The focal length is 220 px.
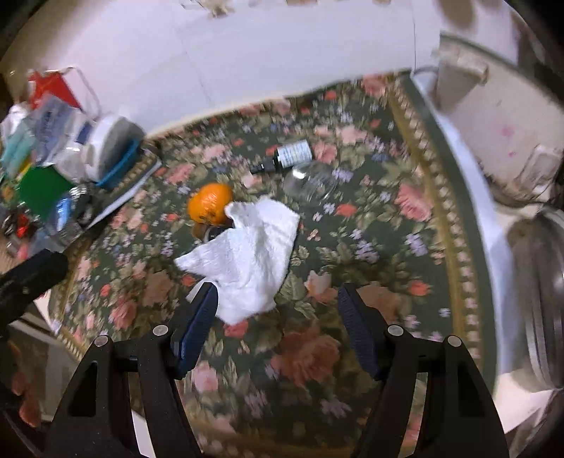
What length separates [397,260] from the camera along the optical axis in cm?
19.8

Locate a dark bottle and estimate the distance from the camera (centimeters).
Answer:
(287, 156), 27.1 centimeters

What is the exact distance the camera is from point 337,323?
183 millimetres

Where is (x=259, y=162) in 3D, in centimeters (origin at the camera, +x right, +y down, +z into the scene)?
(-2.6, -11.3, 33.3)

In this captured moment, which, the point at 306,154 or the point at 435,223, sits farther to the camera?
the point at 306,154

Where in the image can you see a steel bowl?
(543, 303)

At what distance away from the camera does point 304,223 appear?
251mm

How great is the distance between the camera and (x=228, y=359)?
0.187m

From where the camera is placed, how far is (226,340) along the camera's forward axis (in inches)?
7.79

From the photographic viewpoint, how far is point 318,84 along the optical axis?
0.338 meters

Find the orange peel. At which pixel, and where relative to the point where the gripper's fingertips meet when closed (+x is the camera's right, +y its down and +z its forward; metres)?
(210,208), offset (-0.070, -0.063, 0.096)

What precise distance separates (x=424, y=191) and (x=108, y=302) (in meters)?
0.498

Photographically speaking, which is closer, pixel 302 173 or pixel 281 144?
pixel 302 173

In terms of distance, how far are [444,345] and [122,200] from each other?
21.10 inches

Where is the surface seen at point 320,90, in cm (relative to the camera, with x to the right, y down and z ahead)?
(8.7, -27.3, 34.3)

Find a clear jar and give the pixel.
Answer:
(310, 181)

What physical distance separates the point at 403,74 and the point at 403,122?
0.136 m

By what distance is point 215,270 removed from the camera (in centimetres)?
19.2

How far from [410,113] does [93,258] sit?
24.75 inches

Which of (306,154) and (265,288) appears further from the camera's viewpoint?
(306,154)

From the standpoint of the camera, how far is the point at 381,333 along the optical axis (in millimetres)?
72
